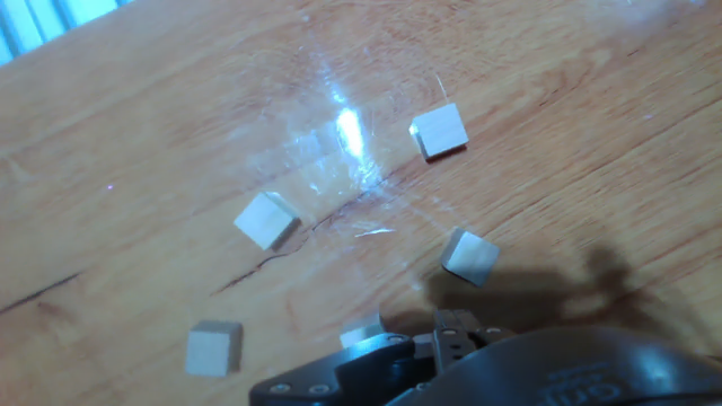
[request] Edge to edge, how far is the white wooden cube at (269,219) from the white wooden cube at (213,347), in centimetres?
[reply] 6.1
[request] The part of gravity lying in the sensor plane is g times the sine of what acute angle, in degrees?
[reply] 2
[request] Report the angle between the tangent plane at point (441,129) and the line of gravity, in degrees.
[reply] 88
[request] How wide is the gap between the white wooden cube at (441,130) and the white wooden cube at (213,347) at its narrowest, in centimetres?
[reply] 18.0
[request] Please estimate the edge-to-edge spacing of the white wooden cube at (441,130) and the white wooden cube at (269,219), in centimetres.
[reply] 9.7
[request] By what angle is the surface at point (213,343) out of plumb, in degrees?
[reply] 89
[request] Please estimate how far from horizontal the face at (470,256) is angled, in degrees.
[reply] 3
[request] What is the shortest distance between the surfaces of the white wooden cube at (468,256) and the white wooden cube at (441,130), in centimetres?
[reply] 5.3
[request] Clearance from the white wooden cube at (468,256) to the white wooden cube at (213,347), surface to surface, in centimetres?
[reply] 15.2
